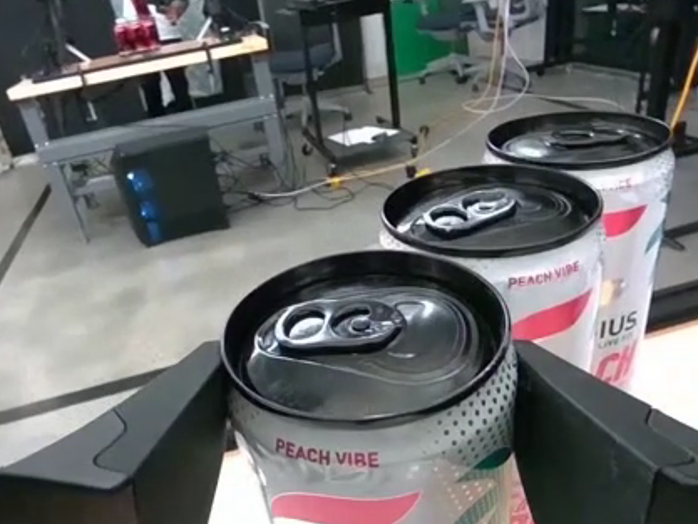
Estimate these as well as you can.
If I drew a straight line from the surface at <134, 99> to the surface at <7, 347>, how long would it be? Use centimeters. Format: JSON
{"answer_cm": 160.6}
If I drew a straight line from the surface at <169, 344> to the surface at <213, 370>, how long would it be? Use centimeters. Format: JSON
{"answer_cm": 209.6}
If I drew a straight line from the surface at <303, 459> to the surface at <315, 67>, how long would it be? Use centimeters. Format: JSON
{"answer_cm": 365.8}
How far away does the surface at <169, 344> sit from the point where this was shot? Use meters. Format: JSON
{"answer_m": 2.052}
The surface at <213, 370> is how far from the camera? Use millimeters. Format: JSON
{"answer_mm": 91}
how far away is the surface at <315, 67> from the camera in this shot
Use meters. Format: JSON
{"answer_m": 3.504}
